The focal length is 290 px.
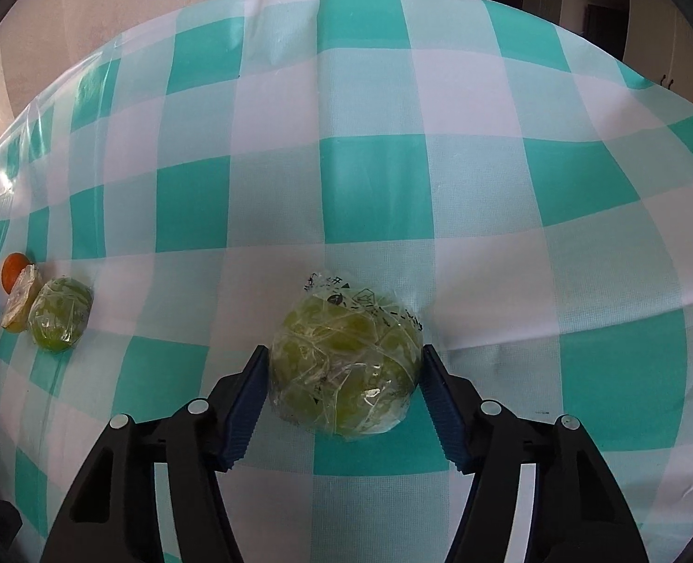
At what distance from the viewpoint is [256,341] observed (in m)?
0.13

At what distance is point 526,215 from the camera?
0.12m

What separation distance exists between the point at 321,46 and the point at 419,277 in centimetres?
14.6

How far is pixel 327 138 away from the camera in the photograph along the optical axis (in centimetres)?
13.9

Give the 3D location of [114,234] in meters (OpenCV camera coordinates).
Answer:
(-0.169, -0.034, 0.156)

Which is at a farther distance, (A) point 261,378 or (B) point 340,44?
(B) point 340,44

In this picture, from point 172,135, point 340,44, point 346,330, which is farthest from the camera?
point 172,135

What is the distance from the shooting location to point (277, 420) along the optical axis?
0.11 meters

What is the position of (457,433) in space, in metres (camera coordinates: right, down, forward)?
(0.032, 0.044, 0.070)

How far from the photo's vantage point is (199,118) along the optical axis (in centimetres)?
14.4

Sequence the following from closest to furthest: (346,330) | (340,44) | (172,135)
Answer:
(346,330) → (340,44) → (172,135)

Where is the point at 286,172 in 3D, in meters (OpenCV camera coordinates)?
(-0.033, -0.059, 0.146)

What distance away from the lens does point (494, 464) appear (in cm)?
5.2

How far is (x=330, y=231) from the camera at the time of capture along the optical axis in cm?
14.8

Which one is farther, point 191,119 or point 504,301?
point 191,119

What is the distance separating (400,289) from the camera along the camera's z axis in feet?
0.46

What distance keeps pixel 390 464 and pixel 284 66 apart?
0.717ft

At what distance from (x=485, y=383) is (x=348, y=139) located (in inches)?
5.40

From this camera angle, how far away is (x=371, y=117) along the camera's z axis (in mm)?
134

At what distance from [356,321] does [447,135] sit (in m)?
0.11

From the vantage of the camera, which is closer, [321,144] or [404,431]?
[404,431]

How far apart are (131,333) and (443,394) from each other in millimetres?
167

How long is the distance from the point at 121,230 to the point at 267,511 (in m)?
0.20
